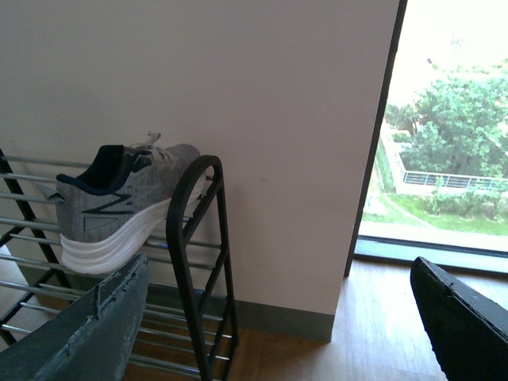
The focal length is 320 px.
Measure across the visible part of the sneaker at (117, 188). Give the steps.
Actual size ≈ 17.4 cm
Edge pixels: (61, 255), (153, 146)
Size in the image = √((153 − 61)² + (255 − 146)²) = 143 px
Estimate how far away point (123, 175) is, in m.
0.359
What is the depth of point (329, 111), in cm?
51.5
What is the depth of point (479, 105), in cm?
86.4
